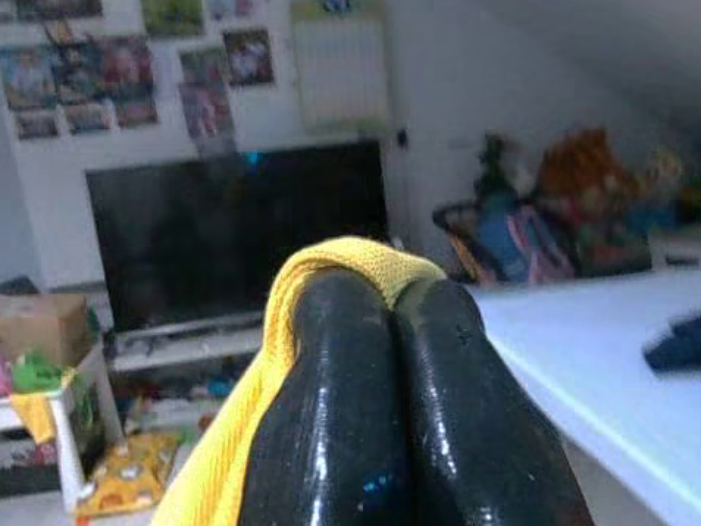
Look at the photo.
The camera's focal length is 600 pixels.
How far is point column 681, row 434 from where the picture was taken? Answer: 593 mm.
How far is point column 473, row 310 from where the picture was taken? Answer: 88 mm.
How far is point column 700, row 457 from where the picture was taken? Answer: 548 mm.
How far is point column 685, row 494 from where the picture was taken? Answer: 502 mm.
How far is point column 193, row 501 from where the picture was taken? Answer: 91 mm.
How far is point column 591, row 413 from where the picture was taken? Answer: 652 mm.
